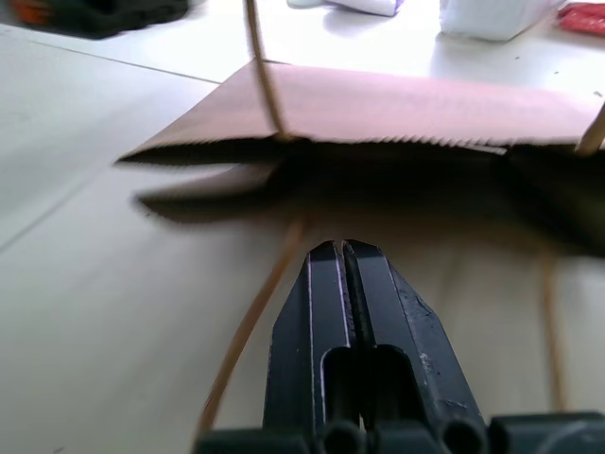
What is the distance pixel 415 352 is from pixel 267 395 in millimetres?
25

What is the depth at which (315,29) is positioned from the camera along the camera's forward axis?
0.415 m

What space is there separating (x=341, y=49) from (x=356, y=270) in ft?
1.178

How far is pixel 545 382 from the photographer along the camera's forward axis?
128mm

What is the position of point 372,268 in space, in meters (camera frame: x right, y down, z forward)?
(0.015, 0.008, 0.075)

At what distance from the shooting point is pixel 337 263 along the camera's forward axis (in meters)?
0.079

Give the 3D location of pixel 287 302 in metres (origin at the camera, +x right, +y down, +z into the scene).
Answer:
(-0.002, 0.014, 0.071)

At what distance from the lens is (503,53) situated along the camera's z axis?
0.365 meters

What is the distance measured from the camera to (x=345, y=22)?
0.429 meters

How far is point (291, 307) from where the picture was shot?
7.0cm

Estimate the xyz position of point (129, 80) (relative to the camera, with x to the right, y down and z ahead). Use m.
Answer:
(-0.155, -0.136, 0.339)

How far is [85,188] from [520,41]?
0.426 meters

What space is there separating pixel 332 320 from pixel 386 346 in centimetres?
1.0

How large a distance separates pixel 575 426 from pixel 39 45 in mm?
542

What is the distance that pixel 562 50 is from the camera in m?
0.363

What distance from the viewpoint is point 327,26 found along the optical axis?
42.1 cm

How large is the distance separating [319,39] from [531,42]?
21.8 centimetres

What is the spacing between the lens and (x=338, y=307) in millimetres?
68
